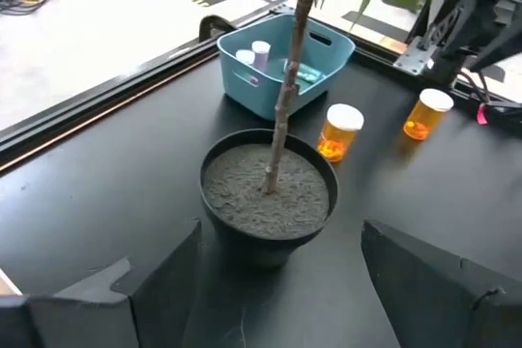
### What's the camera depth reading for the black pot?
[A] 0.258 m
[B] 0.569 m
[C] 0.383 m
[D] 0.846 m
[A] 0.258 m

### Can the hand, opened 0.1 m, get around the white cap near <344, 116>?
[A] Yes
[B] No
[A] Yes

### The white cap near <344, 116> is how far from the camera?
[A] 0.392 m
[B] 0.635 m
[A] 0.392 m

